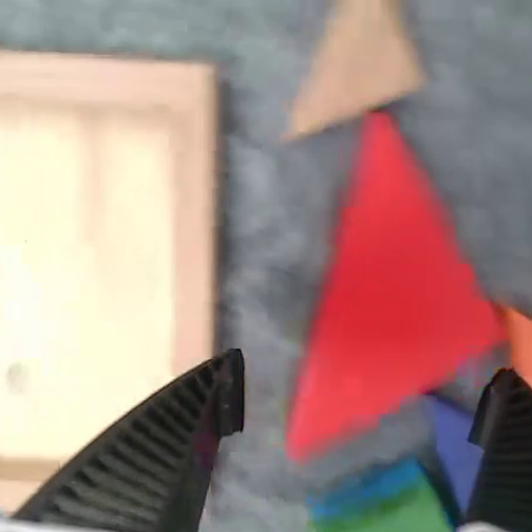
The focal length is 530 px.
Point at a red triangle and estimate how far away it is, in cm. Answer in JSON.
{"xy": [391, 296], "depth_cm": 13.8}
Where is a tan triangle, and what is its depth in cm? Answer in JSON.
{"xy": [356, 65], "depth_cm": 12.4}
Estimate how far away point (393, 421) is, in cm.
15.6
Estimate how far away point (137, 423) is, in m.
0.097
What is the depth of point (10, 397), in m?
0.154
